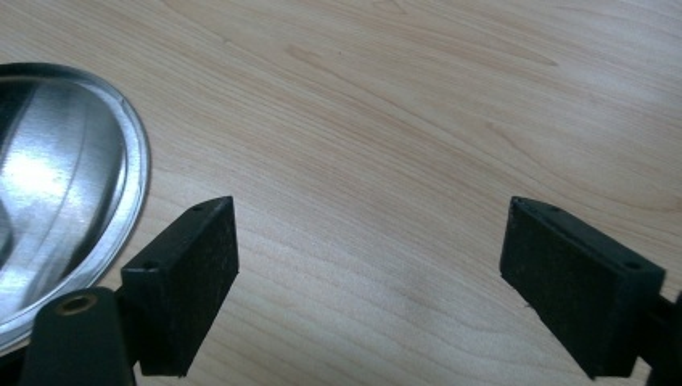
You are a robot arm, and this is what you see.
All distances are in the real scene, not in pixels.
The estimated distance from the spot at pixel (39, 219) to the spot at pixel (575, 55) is 0.29m.
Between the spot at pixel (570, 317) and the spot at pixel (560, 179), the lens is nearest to the spot at pixel (570, 317).
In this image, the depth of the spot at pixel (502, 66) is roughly 0.20m.
